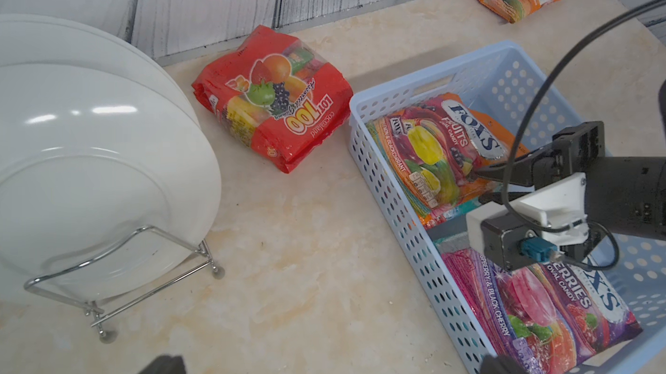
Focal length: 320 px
- Suppose the planner flips the frame vertically. Which side, left or right, holds the pale blue basket located at <662, 279>?
= right
- If the robot grabbed at the view's centre and missed the pale blue basket located at <662, 279>, on which side of the pale blue basket located at <662, 279> did that attempt land, right or left?
= left
